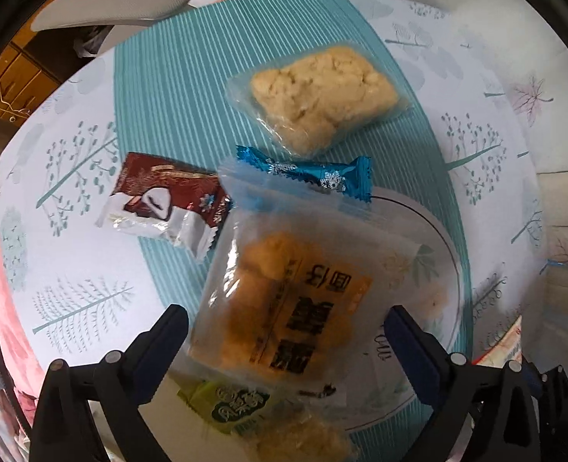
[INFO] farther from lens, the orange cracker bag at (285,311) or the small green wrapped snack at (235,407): The small green wrapped snack
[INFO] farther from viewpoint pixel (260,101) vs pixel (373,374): Pixel (373,374)
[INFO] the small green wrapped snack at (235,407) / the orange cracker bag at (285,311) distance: 3.6 inches
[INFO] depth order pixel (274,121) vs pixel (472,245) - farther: Pixel (472,245)
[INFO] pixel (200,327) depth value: 3.9 inches
